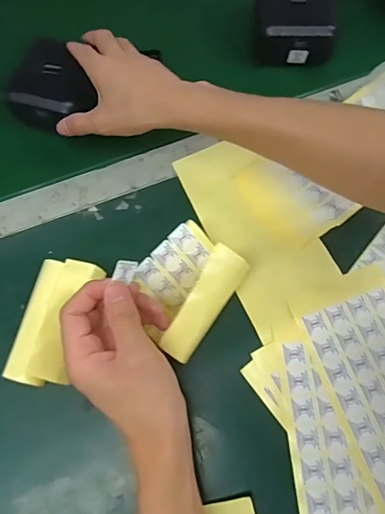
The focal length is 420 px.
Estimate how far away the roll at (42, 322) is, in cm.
34.7
